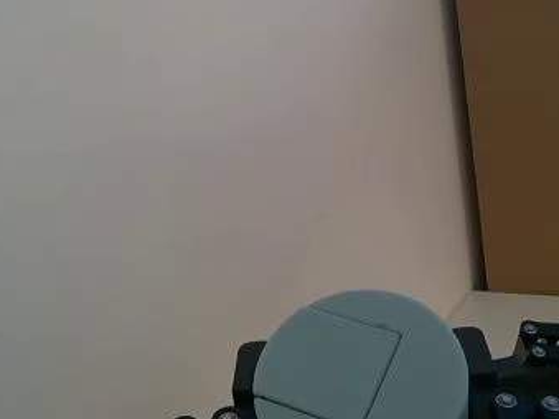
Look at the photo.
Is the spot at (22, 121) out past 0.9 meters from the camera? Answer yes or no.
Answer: No
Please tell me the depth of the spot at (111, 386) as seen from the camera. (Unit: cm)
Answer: Approx. 42.7 centimeters
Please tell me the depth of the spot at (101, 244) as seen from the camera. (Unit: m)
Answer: Approx. 0.417 meters
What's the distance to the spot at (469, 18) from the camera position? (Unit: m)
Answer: Approx. 0.856 meters
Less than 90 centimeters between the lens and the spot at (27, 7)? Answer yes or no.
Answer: Yes
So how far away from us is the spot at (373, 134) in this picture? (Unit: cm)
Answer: Approx. 70.1 centimeters
